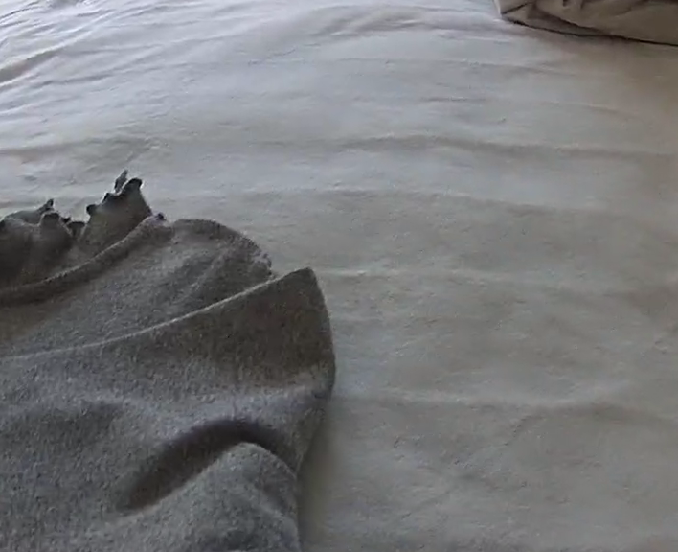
What depth does the camera see the surface at (524,356) at? Use inches.
10.1
What's the distance between the surface at (2,526) and the surface at (365,305)? Use inches.
6.2
Is the surface at (189,83) less than 30 in away from where the picture was taken? Reply YES or NO.
YES
Would you say the surface at (365,305) or the surface at (654,464) is farther from the camera?
surface at (365,305)
How far does the camera sit from the surface at (2,526)? Use inches.
7.6
Give the depth of the surface at (552,478) relative to the camera. Use inches.
8.4
how far apart the surface at (654,464) and the surface at (189,83)
Use inches.
15.1
From this vantage point, how far off is the surface at (197,549)? Use inches.
6.1
